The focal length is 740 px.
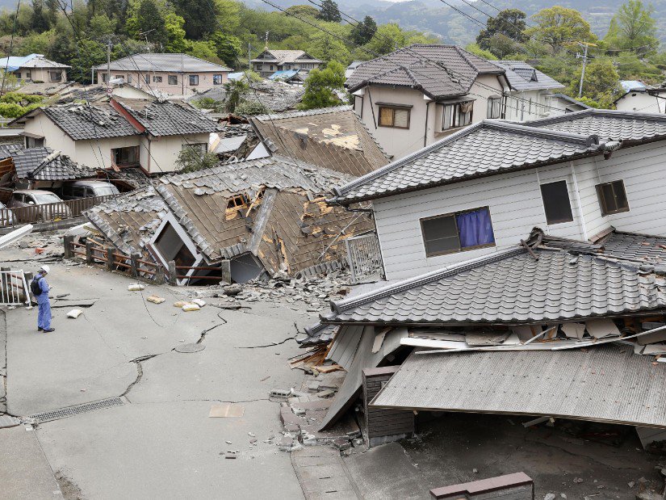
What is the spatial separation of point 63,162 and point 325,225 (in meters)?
16.8

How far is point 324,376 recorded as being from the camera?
14342 millimetres

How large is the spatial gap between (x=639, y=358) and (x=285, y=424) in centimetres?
570

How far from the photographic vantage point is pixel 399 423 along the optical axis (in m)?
11.1

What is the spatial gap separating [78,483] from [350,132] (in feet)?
79.5

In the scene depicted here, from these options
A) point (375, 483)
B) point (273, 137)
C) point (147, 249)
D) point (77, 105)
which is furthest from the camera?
point (77, 105)

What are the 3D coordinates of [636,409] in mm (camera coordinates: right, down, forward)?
(3669, 1933, 8764)

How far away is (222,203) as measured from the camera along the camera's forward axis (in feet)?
74.9

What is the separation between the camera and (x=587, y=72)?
225ft

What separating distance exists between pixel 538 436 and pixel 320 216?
14.5 metres

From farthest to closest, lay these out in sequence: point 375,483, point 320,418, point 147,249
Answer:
point 147,249 > point 320,418 > point 375,483

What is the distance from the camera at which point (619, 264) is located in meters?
11.9

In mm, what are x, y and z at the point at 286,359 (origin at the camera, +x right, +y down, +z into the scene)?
(-965, 2312, 15591)

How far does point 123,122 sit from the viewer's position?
38278 millimetres

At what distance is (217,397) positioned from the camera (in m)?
13.7

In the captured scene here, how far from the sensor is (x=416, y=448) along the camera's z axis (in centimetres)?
1086

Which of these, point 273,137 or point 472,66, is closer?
point 273,137

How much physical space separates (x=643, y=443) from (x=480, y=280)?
3668mm

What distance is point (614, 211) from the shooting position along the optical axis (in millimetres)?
14578

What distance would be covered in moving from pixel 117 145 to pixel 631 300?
1257 inches

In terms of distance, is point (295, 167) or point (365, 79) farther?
point (365, 79)

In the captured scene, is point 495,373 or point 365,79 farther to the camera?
point 365,79

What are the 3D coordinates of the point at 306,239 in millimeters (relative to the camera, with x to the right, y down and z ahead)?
(-843, -334, 23532)
